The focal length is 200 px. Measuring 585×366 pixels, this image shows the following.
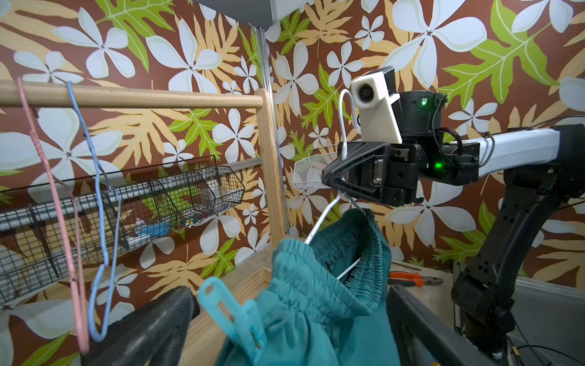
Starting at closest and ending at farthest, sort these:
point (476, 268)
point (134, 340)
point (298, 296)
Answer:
1. point (134, 340)
2. point (298, 296)
3. point (476, 268)

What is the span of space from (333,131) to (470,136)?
0.437 metres

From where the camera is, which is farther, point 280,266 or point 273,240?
point 273,240

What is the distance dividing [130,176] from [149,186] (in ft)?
0.170

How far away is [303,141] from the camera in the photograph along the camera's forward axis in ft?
3.148

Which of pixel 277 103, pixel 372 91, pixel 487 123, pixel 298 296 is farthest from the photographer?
pixel 277 103

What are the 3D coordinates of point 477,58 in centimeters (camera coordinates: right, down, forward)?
(50.4, -31.0, 55.4)

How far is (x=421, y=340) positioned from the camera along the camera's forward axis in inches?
2.87

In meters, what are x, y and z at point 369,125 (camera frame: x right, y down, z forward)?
(0.099, -0.066, 0.261)

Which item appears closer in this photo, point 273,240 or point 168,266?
point 273,240

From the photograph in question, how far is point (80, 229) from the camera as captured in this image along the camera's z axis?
497mm

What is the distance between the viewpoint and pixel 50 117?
45.7cm

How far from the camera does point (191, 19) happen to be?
2.302 feet

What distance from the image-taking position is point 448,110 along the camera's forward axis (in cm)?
61.7

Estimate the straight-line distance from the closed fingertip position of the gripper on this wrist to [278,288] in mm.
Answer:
52

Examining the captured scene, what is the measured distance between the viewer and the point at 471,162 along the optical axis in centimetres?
29.2

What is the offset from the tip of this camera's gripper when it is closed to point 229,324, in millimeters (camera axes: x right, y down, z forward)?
(-34, 24, 18)

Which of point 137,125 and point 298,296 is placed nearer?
point 298,296

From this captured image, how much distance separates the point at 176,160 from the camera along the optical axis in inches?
26.61

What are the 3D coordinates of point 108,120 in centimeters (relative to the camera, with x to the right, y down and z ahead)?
(-47.7, -14.9, 53.6)

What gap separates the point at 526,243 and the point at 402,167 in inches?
14.63

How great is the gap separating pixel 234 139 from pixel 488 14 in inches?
33.51

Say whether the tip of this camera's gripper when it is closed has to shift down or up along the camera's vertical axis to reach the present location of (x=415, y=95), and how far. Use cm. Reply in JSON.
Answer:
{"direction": "up", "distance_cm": 15.9}

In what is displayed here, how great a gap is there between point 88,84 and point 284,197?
0.827 m

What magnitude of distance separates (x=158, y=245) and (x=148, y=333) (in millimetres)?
702

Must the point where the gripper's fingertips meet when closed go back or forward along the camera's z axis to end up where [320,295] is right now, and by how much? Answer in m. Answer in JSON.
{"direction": "forward", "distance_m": 0.064}

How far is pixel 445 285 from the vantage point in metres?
0.614
